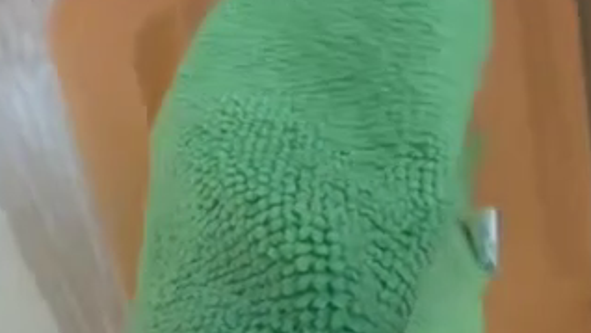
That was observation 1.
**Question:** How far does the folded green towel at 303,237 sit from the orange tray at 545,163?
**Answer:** 18.9 cm.

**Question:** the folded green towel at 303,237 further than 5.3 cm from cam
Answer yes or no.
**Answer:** Yes.

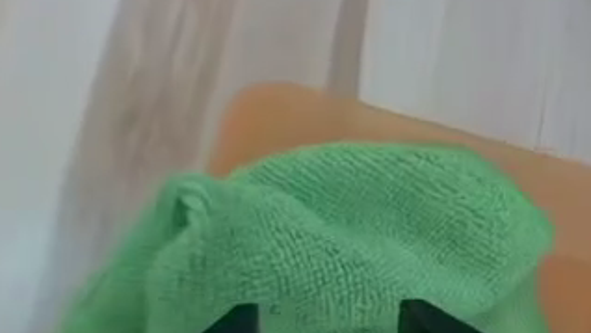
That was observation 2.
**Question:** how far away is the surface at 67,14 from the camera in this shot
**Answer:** 24.7 cm.

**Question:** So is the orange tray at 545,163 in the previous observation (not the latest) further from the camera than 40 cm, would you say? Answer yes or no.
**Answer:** No.

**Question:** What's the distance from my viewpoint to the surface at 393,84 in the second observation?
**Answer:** 25.3 cm.

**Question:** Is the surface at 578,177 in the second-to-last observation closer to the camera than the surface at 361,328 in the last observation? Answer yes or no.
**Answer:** No.

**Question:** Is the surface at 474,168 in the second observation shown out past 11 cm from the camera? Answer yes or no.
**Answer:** Yes.

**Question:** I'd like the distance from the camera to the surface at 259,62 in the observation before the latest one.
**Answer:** 10.3 cm.

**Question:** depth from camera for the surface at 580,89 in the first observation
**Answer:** 24.1 cm.

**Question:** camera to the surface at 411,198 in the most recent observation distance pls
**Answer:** 16.0 cm.

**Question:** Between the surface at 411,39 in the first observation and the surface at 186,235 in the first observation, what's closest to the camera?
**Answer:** The surface at 186,235 in the first observation.

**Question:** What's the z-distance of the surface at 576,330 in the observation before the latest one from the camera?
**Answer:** 26.1 cm.

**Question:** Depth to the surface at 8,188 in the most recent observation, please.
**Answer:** 22.3 cm.

